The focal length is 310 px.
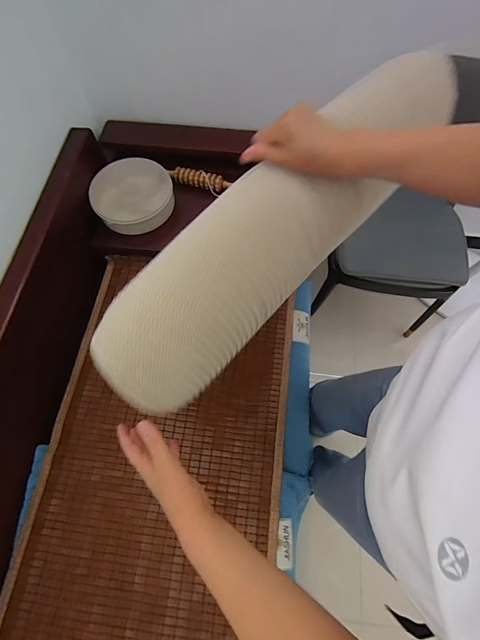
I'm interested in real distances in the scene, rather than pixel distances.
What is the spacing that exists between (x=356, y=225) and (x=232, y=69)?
936mm

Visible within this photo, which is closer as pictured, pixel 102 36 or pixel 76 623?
pixel 76 623

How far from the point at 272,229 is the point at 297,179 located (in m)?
0.07

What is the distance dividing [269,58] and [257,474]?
50.29 inches

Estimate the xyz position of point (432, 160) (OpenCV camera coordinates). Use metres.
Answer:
(0.220, -0.182, 0.355)

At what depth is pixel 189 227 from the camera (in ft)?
1.30

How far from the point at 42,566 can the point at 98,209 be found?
3.660 feet

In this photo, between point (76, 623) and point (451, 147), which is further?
point (76, 623)

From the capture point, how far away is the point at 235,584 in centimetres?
29.9

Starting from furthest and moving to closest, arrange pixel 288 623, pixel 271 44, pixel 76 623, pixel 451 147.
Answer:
pixel 271 44 → pixel 76 623 → pixel 451 147 → pixel 288 623

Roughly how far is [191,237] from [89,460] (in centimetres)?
85.1

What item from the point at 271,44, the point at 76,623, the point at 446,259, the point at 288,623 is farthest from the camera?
the point at 446,259

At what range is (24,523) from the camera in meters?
0.88

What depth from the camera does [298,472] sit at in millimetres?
952

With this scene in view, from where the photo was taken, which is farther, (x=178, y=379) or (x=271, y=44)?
(x=271, y=44)

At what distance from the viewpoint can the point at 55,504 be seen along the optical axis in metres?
0.89

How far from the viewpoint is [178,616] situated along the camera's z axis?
80.3 centimetres

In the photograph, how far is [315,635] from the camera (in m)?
0.27

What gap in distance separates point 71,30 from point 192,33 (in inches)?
22.04

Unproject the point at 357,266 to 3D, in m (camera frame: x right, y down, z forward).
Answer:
(0.426, -0.193, 1.125)

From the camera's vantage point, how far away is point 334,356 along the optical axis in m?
1.94

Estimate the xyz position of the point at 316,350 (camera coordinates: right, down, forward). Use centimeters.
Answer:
(48.6, 19.1, 197.2)

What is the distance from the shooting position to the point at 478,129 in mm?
333
